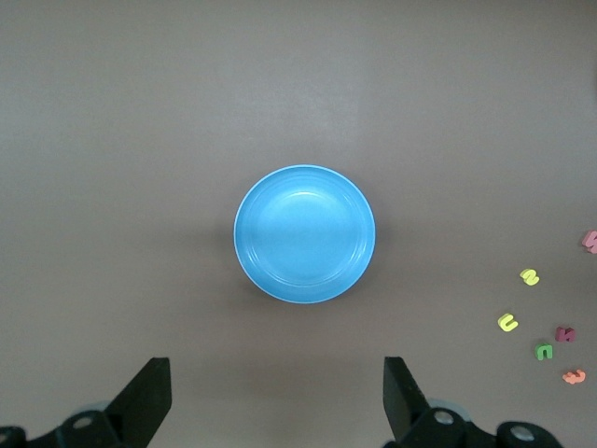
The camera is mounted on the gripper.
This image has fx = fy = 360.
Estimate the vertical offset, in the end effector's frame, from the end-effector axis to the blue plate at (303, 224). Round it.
4 cm up.
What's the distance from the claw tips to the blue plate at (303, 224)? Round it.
Approximately 36 cm.
